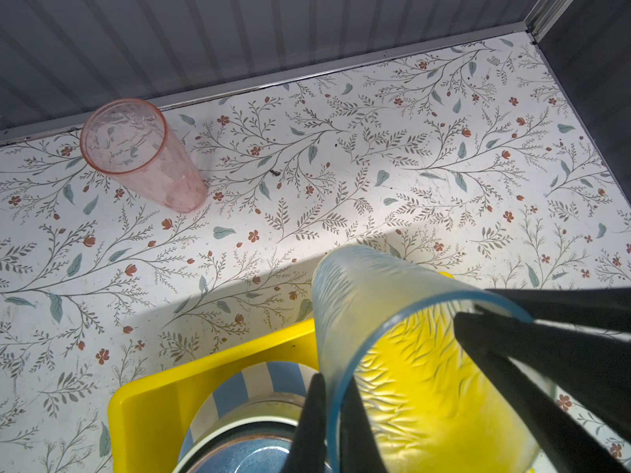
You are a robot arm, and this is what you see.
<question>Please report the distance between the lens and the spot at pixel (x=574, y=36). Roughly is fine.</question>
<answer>49 centimetres</answer>
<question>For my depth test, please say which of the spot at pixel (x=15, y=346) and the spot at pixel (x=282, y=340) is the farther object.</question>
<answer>the spot at pixel (x=15, y=346)</answer>
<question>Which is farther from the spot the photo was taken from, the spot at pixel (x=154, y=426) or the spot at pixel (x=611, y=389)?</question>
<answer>the spot at pixel (x=154, y=426)</answer>
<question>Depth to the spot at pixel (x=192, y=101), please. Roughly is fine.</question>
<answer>46 centimetres</answer>
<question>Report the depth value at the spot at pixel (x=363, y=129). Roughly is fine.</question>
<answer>44 centimetres</answer>
